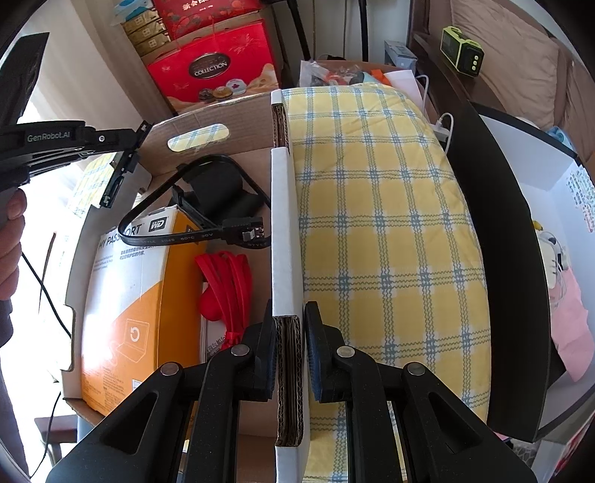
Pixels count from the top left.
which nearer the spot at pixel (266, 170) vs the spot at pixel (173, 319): The spot at pixel (173, 319).
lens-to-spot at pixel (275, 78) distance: 19.8 in.
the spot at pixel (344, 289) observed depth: 5.9 in.
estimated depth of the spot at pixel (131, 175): 7.5 in.
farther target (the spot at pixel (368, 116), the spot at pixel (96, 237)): The spot at pixel (368, 116).
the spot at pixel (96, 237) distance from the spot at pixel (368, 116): 11.7 in.
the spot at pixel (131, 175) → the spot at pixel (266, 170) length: 5.8 in.
